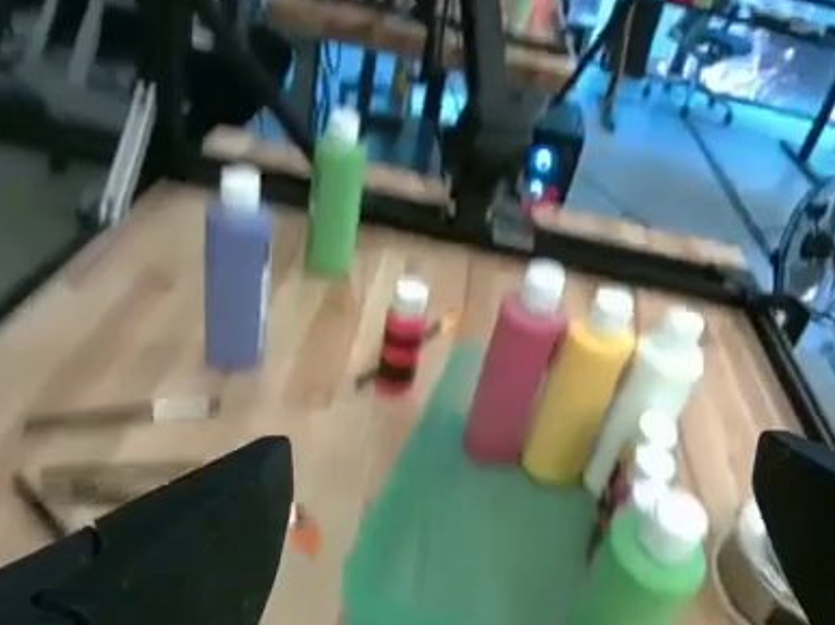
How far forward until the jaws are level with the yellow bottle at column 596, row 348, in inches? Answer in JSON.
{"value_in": 13.9}

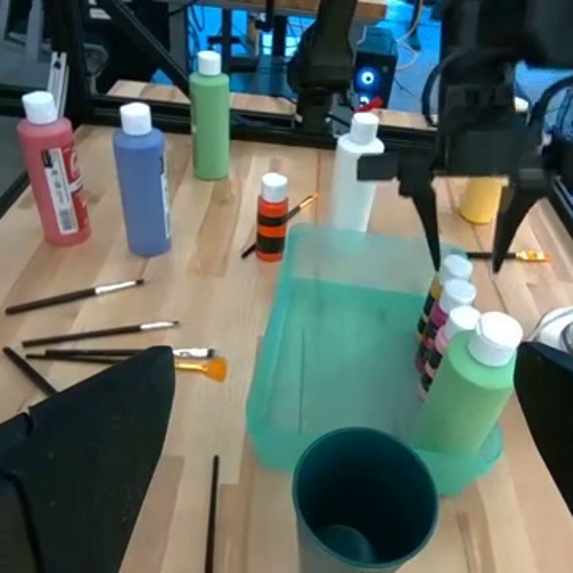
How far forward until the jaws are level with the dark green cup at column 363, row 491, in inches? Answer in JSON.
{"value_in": 7.0}

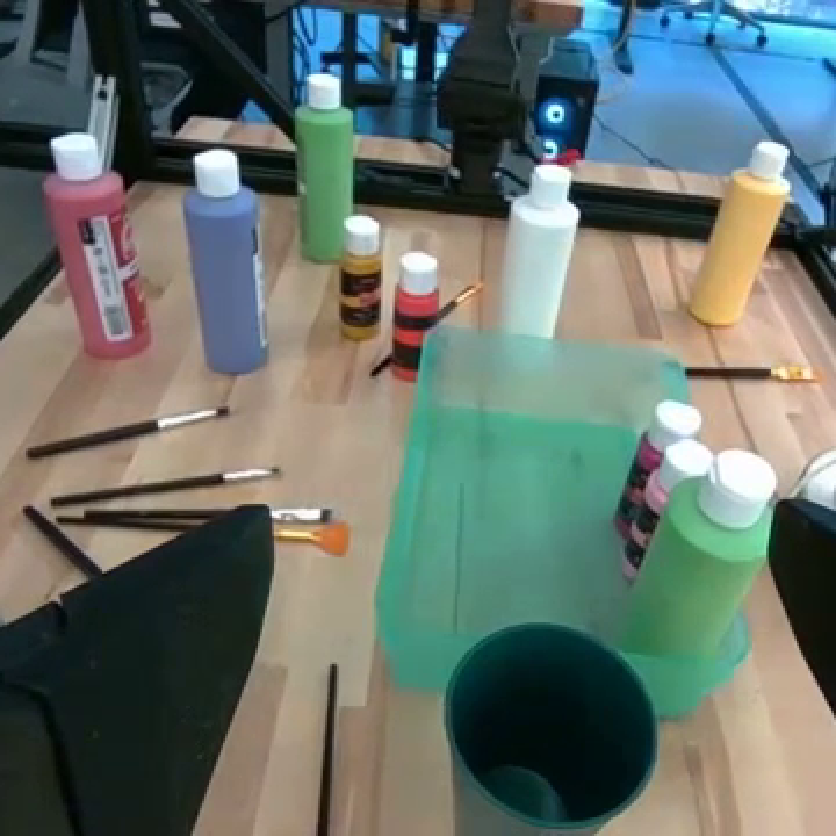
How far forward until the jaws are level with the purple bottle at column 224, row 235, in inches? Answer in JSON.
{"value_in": 16.1}

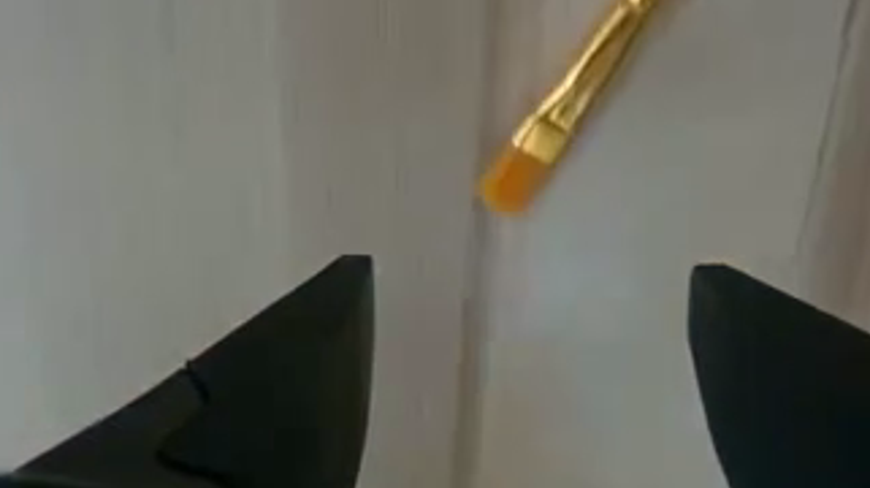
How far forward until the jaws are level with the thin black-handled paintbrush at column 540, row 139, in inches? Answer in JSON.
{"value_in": 1.5}

